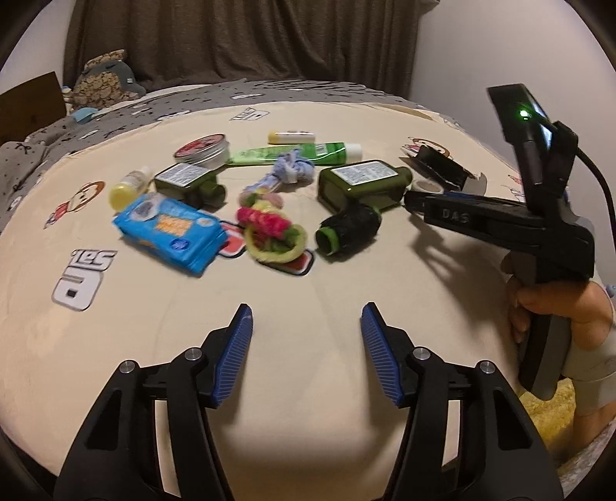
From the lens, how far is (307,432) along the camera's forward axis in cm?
8.5

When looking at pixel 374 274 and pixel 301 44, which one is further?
pixel 301 44

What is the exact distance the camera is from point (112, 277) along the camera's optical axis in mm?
131

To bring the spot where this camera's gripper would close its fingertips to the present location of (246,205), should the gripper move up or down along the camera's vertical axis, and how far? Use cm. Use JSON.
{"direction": "up", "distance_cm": 6.6}

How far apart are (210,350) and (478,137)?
65.83 inches

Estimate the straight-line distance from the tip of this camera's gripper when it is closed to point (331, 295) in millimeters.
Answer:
18

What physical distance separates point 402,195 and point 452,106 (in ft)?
5.29

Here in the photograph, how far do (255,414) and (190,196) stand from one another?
16.8 cm

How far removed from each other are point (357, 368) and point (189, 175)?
20.0 cm

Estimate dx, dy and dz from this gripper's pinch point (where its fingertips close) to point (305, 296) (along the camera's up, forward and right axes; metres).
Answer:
(0.006, 0.008, -0.001)

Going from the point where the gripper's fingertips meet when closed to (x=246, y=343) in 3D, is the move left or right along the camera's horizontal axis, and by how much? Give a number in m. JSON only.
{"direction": "left", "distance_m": 0.030}

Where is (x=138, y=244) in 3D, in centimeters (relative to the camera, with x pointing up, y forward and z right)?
(0.3, 15.6, -13.8)

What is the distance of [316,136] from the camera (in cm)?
33.5

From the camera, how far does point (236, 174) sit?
0.24 m

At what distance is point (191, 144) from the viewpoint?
0.25 m

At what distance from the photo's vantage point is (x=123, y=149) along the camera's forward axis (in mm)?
323

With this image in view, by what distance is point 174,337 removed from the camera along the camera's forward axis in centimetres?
11.0

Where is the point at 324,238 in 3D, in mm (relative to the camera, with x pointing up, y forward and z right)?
(6, 156, 10)

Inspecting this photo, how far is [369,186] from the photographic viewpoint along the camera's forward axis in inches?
7.27

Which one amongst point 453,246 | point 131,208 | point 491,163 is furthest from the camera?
point 491,163

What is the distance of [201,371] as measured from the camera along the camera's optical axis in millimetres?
68

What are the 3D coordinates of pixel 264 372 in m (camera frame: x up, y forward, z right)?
(-0.061, 0.104, -0.021)

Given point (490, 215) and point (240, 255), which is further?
point (240, 255)

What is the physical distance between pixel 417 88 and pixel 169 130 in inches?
72.66

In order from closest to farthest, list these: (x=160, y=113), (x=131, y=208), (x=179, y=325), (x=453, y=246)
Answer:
1. (x=179, y=325)
2. (x=131, y=208)
3. (x=453, y=246)
4. (x=160, y=113)

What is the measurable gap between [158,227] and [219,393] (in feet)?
0.42

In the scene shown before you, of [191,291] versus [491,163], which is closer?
[191,291]
